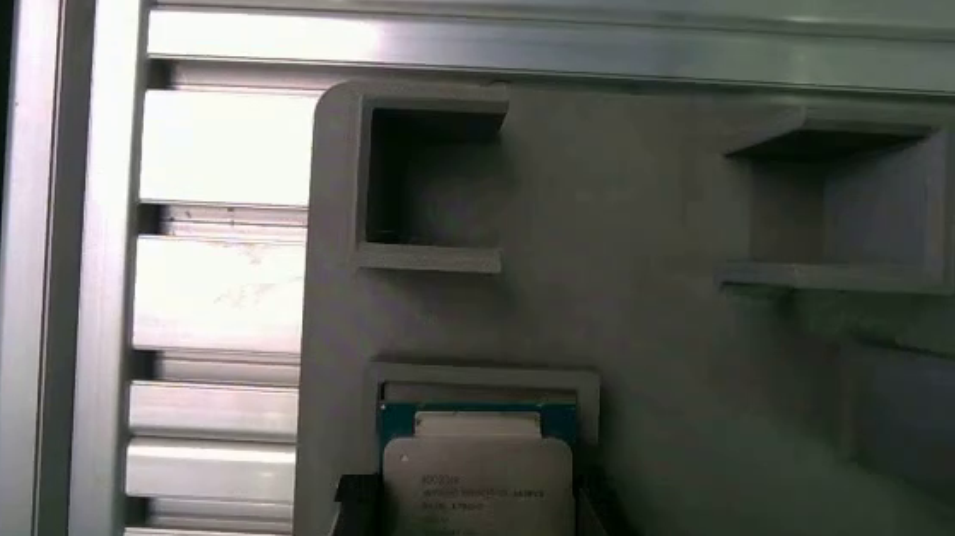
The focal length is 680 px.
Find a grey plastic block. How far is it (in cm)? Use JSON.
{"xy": [855, 195], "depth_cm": 16.3}
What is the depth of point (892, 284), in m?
0.138
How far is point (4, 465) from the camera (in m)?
0.182
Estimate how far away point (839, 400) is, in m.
0.176
